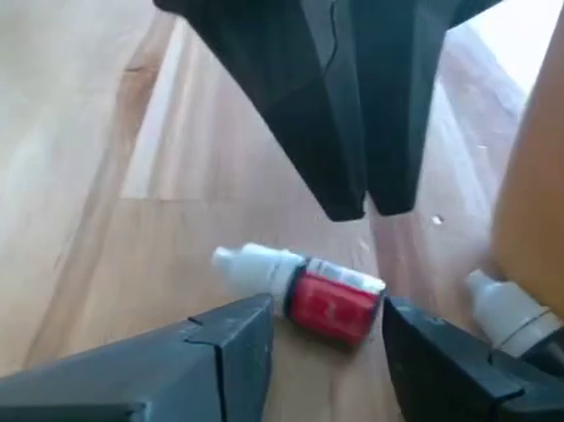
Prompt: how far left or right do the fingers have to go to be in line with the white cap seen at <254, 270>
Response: 0.021 metres left

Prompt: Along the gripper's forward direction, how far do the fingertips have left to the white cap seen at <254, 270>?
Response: approximately 0.014 metres

